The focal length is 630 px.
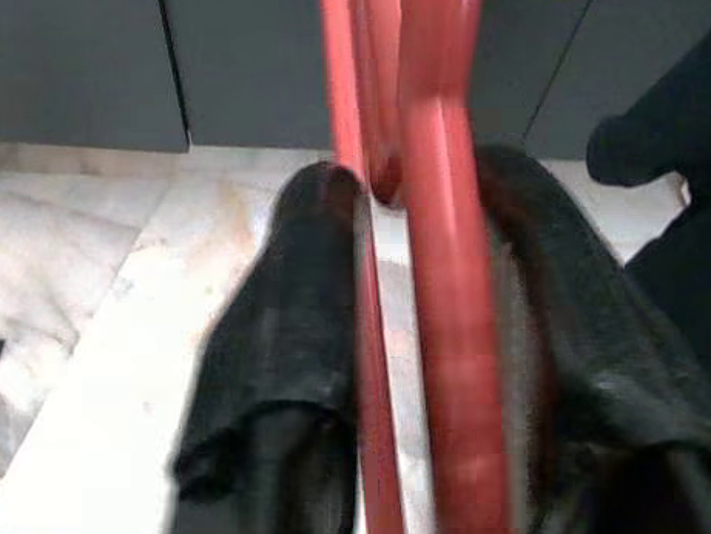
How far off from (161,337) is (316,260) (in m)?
0.832

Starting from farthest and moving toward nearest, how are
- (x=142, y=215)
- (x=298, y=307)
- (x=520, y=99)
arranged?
(x=142, y=215) > (x=520, y=99) > (x=298, y=307)

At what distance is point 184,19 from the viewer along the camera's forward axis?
554 mm

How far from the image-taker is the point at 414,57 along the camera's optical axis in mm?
65

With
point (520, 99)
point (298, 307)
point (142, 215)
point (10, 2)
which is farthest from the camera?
point (142, 215)

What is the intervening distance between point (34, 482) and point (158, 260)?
1.069 ft

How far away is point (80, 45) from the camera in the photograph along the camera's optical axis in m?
0.572

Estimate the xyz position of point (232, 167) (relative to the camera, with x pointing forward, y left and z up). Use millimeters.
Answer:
(997, 201, 162)

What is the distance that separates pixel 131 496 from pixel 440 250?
0.788 metres

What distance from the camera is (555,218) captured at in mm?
72

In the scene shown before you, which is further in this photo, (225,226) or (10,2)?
(225,226)

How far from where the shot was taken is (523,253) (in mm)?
69

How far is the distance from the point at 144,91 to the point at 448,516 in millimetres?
644

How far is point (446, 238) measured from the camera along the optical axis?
0.224ft

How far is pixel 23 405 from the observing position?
2.601 ft

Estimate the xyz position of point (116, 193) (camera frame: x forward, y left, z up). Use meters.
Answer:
(0.956, 0.376, 0.115)

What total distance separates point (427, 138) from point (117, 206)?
3.142 ft

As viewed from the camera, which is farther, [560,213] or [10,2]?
[10,2]

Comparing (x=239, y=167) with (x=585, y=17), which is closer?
(x=585, y=17)

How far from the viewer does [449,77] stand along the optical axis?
0.065 meters

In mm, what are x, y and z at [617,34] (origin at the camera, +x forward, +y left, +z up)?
(578, -245, 218)

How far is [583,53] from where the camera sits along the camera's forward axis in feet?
1.960

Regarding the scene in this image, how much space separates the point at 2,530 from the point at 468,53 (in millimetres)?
851
